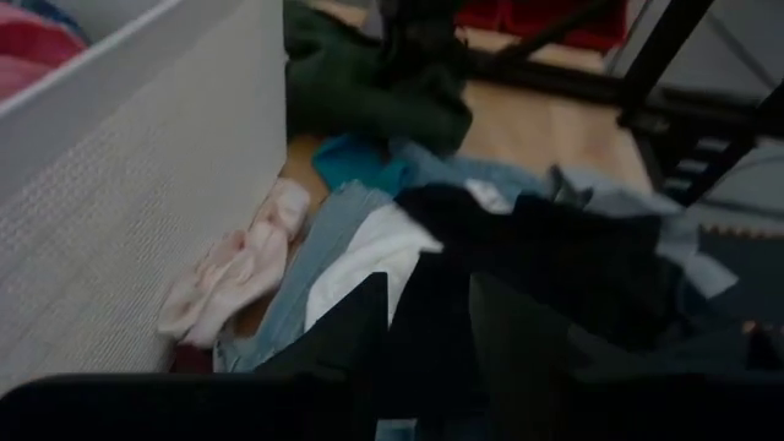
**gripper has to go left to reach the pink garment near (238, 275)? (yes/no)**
Yes

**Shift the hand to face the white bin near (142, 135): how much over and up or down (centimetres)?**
Move 13.5 cm left and 3.0 cm up.

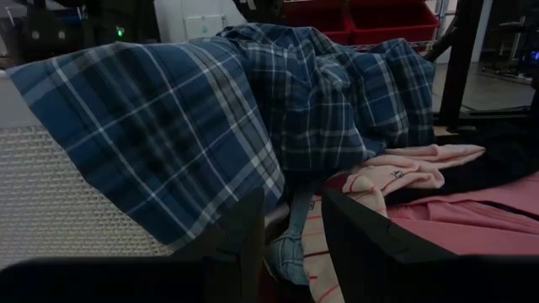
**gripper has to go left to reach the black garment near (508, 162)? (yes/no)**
No

